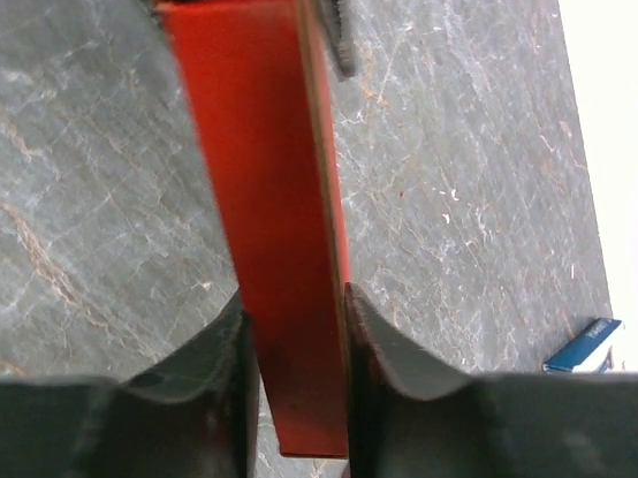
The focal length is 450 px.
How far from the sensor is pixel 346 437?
13.6 cm

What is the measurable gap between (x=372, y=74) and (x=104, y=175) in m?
0.208

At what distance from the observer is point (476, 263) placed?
425 millimetres

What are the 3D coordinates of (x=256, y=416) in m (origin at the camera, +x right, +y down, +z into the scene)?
(-0.017, 0.049, 0.123)

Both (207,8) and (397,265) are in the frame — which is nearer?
(207,8)

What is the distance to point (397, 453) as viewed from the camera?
66mm

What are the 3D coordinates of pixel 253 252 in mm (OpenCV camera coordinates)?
(-15, 3, 103)

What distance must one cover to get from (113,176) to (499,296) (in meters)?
0.380

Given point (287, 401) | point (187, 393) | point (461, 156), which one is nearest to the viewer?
point (187, 393)

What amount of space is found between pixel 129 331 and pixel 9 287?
0.179ft

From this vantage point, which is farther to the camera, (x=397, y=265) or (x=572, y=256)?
(x=572, y=256)

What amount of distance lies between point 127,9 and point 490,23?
0.366 metres

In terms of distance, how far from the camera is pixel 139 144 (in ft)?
0.718

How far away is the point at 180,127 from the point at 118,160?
0.124 ft

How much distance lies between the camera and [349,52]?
108mm

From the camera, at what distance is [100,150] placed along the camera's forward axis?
0.207 metres

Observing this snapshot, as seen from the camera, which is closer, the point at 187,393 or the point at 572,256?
the point at 187,393

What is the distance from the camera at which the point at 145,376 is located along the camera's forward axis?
78 mm

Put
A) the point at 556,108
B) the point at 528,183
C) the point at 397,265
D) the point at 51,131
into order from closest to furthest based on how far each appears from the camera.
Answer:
1. the point at 51,131
2. the point at 397,265
3. the point at 528,183
4. the point at 556,108

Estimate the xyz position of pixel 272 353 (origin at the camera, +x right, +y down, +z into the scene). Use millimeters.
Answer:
(-12, 30, 120)

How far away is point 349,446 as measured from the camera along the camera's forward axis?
0.439ft

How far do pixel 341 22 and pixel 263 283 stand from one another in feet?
0.207

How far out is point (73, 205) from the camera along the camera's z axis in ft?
0.651
